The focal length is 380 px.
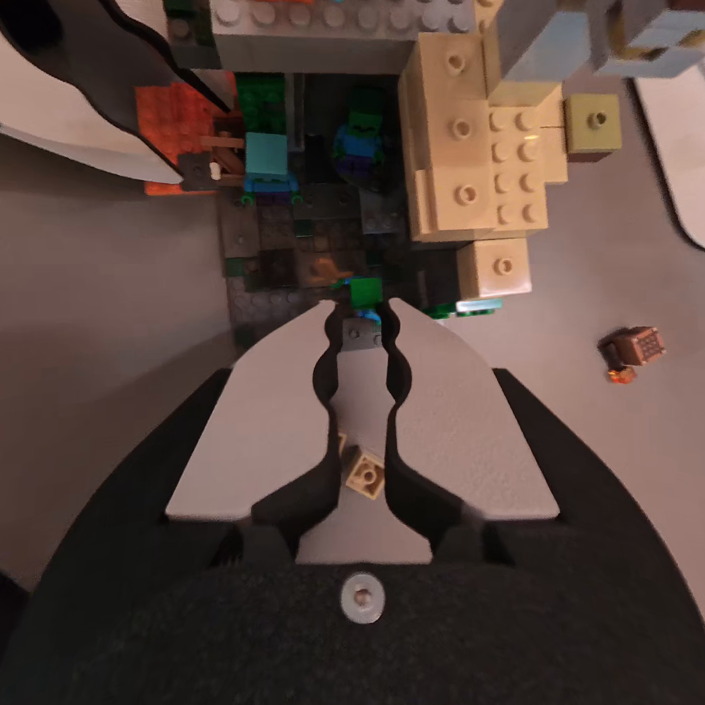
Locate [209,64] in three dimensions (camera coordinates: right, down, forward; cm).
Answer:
(-4.3, -8.7, 11.1)

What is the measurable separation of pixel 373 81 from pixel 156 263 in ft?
0.398

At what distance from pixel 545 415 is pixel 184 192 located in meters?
0.172

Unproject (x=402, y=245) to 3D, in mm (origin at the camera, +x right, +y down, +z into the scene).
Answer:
(22, -46, 161)

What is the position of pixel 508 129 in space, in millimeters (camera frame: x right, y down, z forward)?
(40, -58, 94)

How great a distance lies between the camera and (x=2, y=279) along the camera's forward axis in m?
0.167

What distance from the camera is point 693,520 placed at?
223 mm

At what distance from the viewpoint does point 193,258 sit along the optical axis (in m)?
0.177

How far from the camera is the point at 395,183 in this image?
0.502 ft

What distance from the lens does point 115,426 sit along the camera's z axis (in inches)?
6.96

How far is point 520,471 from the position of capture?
0.071 m

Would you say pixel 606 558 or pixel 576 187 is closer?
pixel 606 558

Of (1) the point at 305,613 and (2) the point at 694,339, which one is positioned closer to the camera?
(1) the point at 305,613

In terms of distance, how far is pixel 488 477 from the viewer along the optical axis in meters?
0.070

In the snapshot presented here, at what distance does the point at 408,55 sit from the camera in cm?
9.4

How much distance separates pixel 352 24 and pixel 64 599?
12.4 centimetres

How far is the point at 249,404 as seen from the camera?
8.6 centimetres

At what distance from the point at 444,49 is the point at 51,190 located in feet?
0.570

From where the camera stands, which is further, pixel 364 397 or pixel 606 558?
pixel 364 397

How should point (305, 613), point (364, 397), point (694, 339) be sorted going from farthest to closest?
1. point (694, 339)
2. point (364, 397)
3. point (305, 613)

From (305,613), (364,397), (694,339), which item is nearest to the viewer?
(305,613)

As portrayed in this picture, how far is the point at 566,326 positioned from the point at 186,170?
207 mm

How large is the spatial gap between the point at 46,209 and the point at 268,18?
143 millimetres
